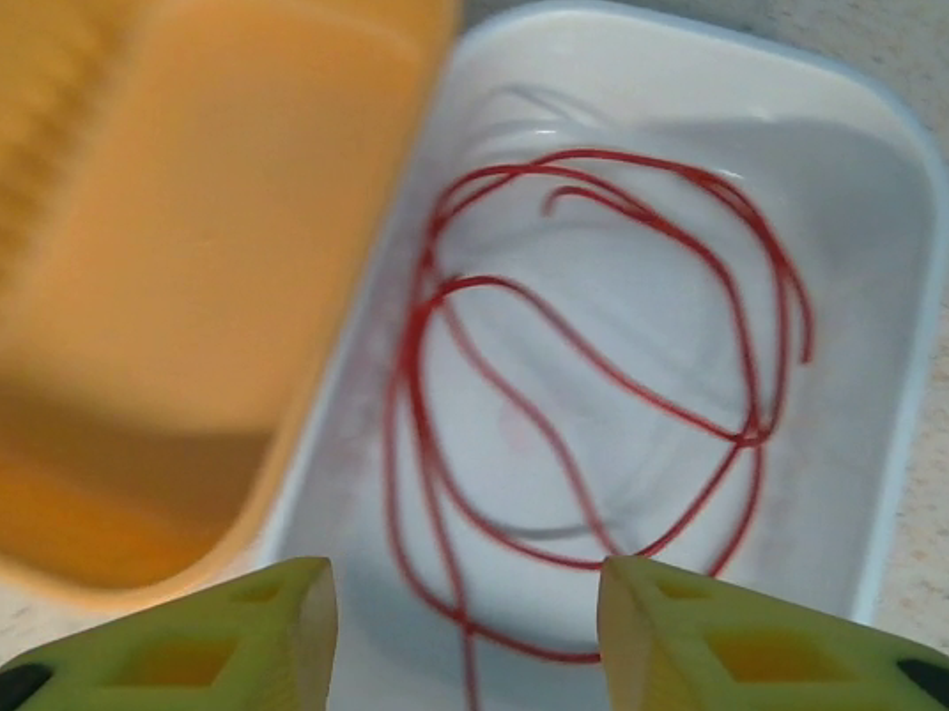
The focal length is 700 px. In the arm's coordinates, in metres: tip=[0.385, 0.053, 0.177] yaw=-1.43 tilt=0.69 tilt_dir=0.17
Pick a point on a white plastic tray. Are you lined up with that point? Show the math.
White plastic tray: pixel (833, 160)
Going straight down, the gripper lands at: (478, 532)
Error right in the image ≈ 0.124 m
Error up in the image ≈ 0.124 m
Image right, in the arm's axes = (cos(yaw), sin(yaw)) = (cos(-1.43), sin(-1.43)) = (0.140, -0.990)
Image up, in the arm's axes = (-sin(yaw), cos(yaw)) = (0.990, 0.140)
Move = error right × image right + error up × image up = 0.124 × (0.140, -0.990) + 0.124 × (0.990, 0.140) = (0.140, -0.105) m
Goal = tip + move = (0.385, 0.053) + (0.140, -0.105) = (0.525, -0.052) m
Distance to move = √(0.140² + (-0.105)²) = 0.175 m
Lined up (within 0.02 m)? 0.175 ≥ 0.02, so no
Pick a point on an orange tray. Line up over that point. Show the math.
Orange tray: pixel (156, 129)
Going straight down, the gripper lands at: (478, 532)
Error right in the image ≈ -0.130 m
Error up in the image ≈ 0.162 m
Image right, in the arm's axes = (cos(yaw), sin(yaw)) = (cos(-1.43), sin(-1.43)) = (0.140, -0.990)
Image up, in the arm's axes = (-sin(yaw), cos(yaw)) = (0.990, 0.140)
Move = error right × image right + error up × image up = -0.130 × (0.140, -0.990) + 0.162 × (0.990, 0.140) = (0.142, 0.151) m
Goal = tip + move = (0.385, 0.053) + (0.142, 0.151) = (0.527, 0.204) m
Distance to move = √(0.142² + 0.151²) = 0.207 m
Lined up before the move (within 0.02 m)? 0.207 ≥ 0.02, so no
